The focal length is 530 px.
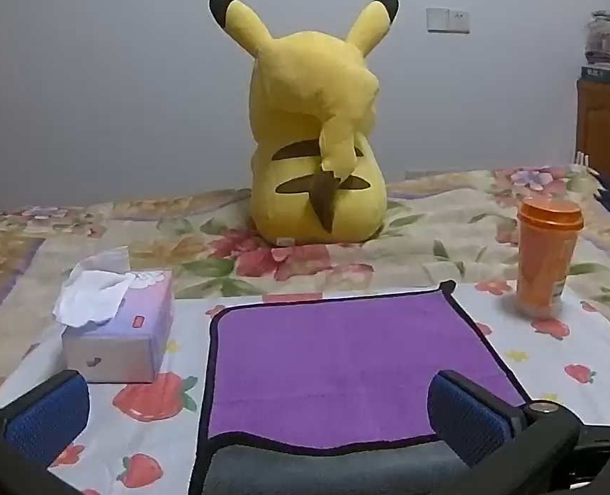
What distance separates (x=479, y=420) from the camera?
0.11 meters

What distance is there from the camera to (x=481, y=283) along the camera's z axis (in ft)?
2.26

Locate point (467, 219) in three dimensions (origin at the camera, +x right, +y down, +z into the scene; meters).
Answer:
(0.311, -0.053, 0.973)

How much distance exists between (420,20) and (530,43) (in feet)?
1.51

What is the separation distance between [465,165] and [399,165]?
0.871 feet

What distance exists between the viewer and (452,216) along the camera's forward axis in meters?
0.98

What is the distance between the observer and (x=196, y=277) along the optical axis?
2.507 feet

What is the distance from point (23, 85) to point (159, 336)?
5.054 ft

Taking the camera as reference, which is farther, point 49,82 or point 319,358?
point 49,82

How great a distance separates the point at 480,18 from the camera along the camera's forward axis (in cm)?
175.3

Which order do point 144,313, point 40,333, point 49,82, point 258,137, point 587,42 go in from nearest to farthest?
point 144,313, point 40,333, point 258,137, point 49,82, point 587,42

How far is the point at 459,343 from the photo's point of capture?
53.6 centimetres

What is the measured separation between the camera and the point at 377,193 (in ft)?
2.90

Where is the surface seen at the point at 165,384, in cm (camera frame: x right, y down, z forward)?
(-13.2, 13.1, 47.9)

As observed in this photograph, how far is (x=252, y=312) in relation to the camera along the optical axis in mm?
614

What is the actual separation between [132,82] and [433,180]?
43.24 inches

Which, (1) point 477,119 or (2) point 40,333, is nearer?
(2) point 40,333
